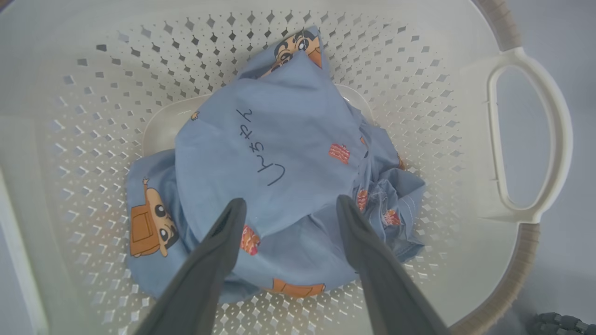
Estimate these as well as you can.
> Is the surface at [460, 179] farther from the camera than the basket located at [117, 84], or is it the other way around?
The surface at [460, 179] is the more distant one.
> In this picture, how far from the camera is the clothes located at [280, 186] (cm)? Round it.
The depth is 13 centimeters.
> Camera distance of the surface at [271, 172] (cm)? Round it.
The depth is 13 centimeters.
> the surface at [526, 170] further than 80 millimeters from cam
yep
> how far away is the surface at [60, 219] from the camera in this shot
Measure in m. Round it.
Roughly 0.11 meters from the viewpoint.
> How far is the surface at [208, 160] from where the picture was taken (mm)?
Depth: 137 millimeters.
